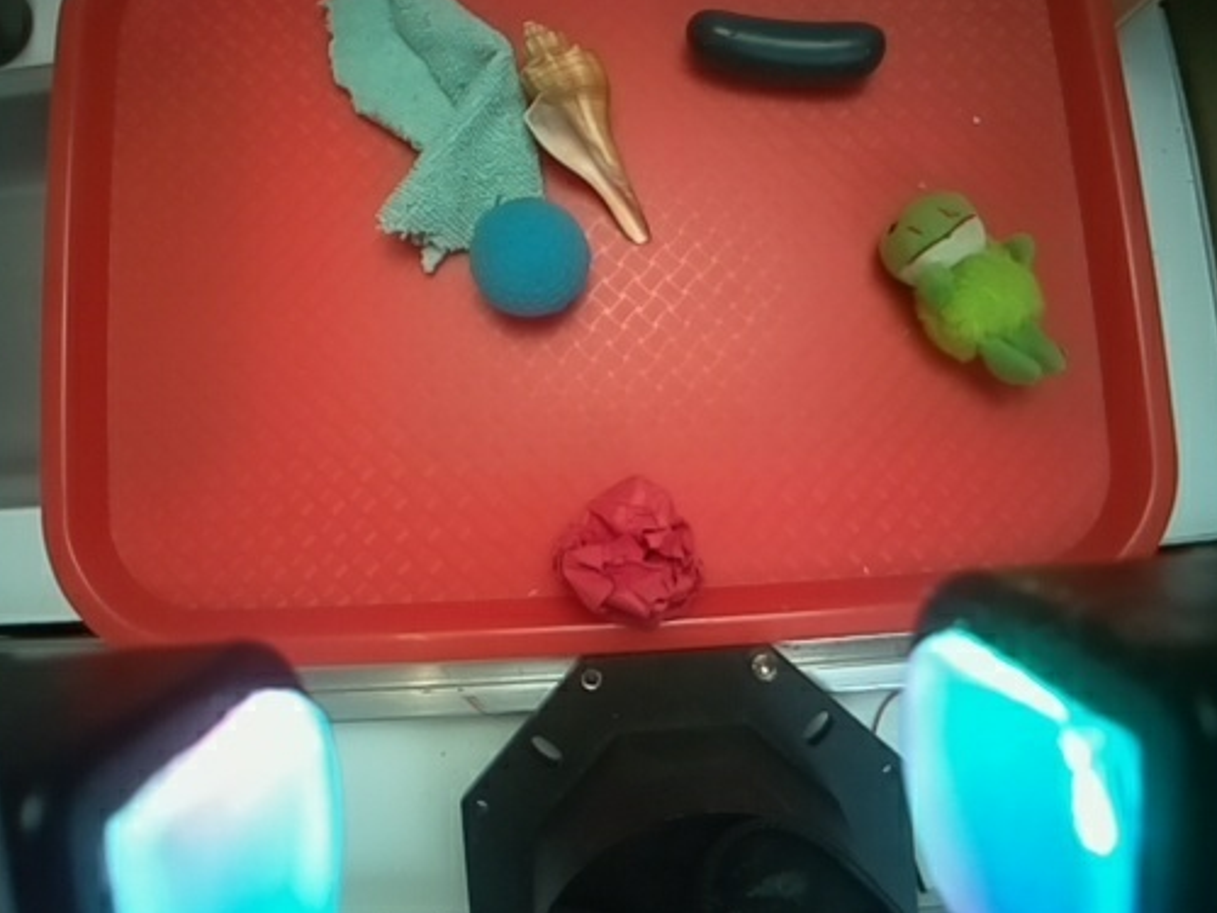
Given that the green animal won't move, must the red tray at pixel (254,471) go left or right to reach it? Answer: right
Looking at this image, is the red tray at pixel (254,471) placed to the right or the left of the blue crocheted ball? Answer: left
Pretend the robot grabs the shell and brings it to the red tray at pixel (254,471). Does the gripper carry it left or right in the frame? Answer: left
From the green animal, is the shell down or up in the frame? Answer: up
Going by the image alone, is the green animal on the right or the left of the teal cloth at pixel (427,93)? Answer: right
To head to the blue crocheted ball, should the teal cloth at pixel (427,93) move down or up in the image? Answer: down
Looking at this image, is the blue crocheted ball too wide for a gripper whose fingers open to 0.1 metres? Return a boolean. Answer: false
On screen, relative to the blue crocheted ball, is the red tray at pixel (254,471) up or down? Answer: down
